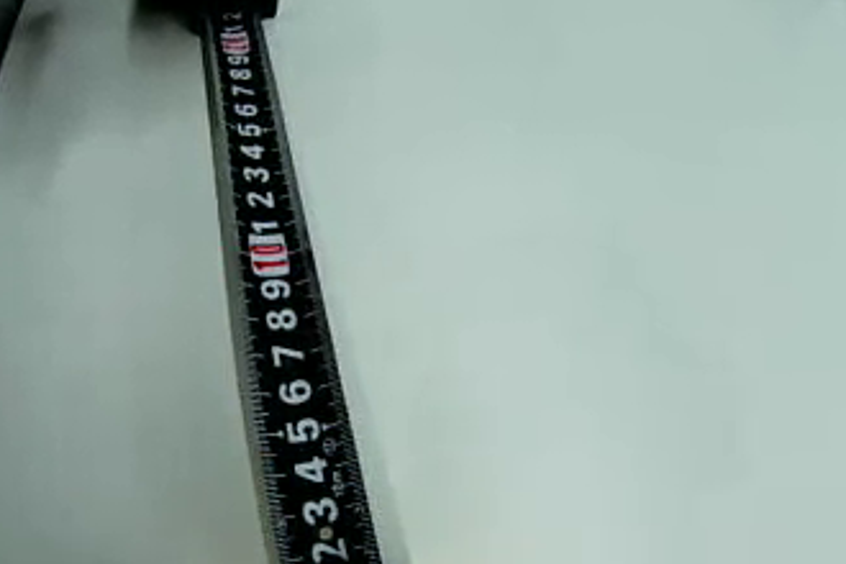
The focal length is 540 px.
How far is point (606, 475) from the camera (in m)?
0.133
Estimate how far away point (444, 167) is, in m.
0.170
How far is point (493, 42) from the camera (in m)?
0.193
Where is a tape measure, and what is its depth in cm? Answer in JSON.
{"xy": [308, 480], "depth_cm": 11.6}
